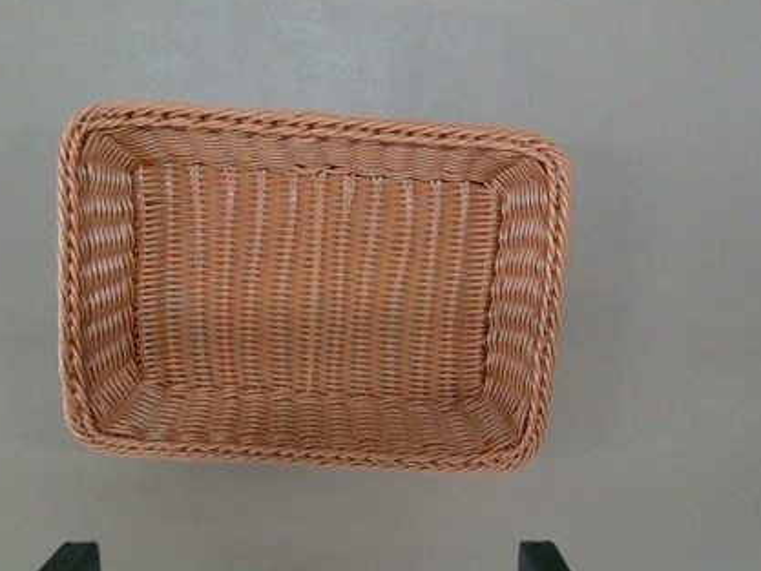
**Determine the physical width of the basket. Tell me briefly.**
Probably around 24.1 centimeters.

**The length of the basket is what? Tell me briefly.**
It's about 33.8 centimeters long.

